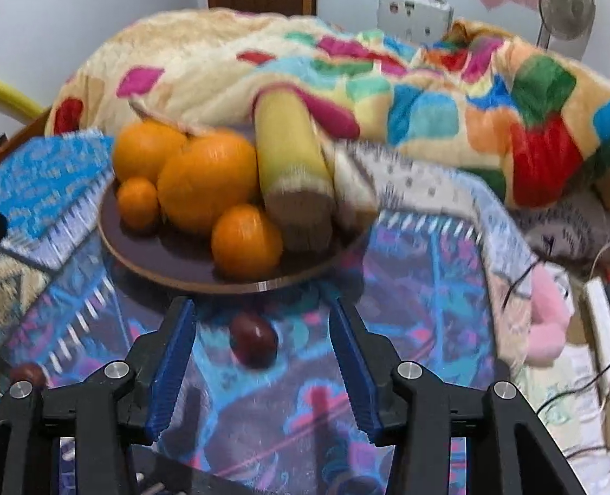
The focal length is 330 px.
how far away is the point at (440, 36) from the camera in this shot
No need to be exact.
128 centimetres

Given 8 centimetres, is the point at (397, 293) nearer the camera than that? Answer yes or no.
no

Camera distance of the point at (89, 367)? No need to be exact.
14 centimetres

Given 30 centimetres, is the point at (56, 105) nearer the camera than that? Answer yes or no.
no

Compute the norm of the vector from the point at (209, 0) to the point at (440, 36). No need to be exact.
192 centimetres

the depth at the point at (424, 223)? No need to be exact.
23 centimetres

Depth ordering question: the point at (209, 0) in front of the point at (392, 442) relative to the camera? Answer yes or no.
no

